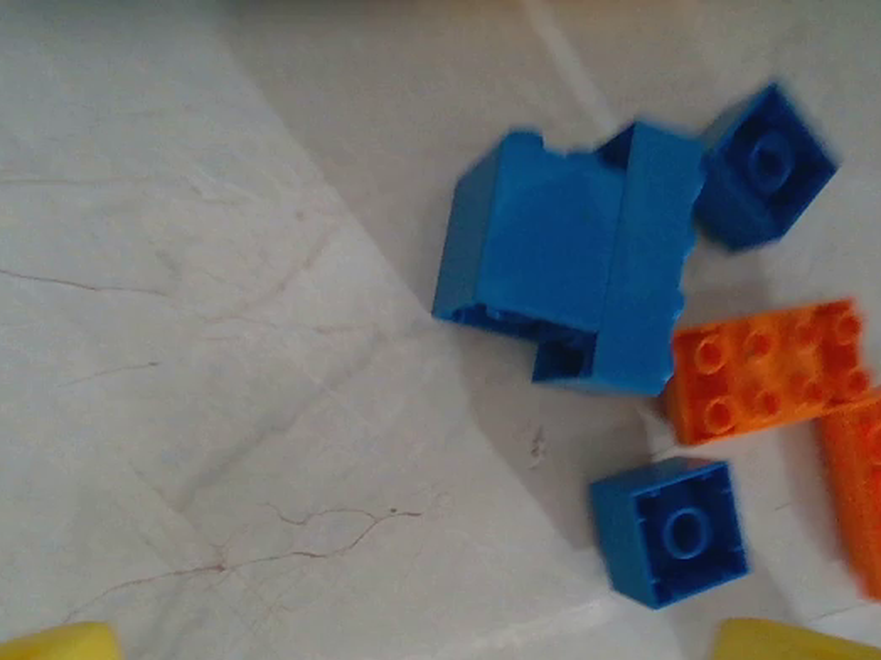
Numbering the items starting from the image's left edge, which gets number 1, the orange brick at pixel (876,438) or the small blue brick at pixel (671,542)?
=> the small blue brick
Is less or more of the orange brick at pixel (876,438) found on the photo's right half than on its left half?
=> more
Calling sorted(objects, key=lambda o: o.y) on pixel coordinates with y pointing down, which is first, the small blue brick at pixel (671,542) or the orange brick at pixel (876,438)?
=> the orange brick
